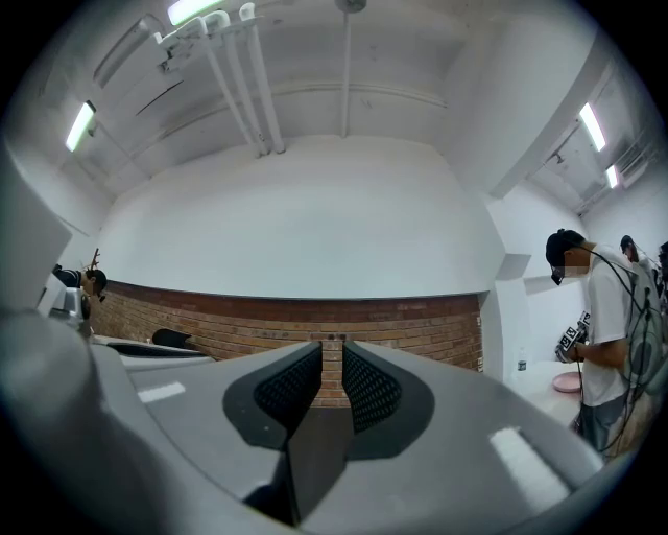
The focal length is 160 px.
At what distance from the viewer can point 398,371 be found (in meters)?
0.066

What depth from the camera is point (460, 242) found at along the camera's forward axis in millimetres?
977

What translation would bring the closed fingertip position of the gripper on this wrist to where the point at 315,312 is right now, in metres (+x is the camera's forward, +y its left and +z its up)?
(0.859, 0.109, -0.251)

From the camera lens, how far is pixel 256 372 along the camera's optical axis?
56 millimetres

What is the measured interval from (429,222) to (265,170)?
1421mm

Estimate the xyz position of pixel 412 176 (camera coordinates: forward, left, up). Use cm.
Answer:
(119.5, -69.2, 78.2)

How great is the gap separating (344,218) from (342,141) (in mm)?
1009

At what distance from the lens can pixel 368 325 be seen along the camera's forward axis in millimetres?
936

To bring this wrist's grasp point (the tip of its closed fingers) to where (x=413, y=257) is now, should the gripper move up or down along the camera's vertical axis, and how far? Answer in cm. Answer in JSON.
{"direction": "up", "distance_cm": 10.0}

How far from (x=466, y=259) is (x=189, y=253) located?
6.765 ft

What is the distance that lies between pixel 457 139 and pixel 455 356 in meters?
1.898

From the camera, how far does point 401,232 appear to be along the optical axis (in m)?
0.998

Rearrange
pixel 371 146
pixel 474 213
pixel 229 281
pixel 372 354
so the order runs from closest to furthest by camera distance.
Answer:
1. pixel 372 354
2. pixel 229 281
3. pixel 474 213
4. pixel 371 146

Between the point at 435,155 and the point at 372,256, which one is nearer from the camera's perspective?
the point at 372,256

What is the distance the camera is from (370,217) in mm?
1033

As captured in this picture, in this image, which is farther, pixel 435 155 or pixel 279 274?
pixel 435 155

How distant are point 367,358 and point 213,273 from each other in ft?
3.859

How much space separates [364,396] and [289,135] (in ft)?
6.740

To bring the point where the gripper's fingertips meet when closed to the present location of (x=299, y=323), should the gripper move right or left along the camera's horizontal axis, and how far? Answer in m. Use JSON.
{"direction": "left", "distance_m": 0.214}

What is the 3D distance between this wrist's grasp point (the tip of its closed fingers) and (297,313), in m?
0.923

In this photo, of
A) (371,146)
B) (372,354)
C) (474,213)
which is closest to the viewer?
(372,354)

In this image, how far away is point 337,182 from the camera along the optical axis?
1148 mm

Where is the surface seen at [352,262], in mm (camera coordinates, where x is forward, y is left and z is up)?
(930, -108, 12)

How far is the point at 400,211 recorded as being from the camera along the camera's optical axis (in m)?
1.054

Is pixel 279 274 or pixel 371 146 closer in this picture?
pixel 279 274

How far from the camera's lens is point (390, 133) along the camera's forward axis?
1377mm

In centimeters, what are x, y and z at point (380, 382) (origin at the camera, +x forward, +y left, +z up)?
(6.8, -2.4, -6.0)
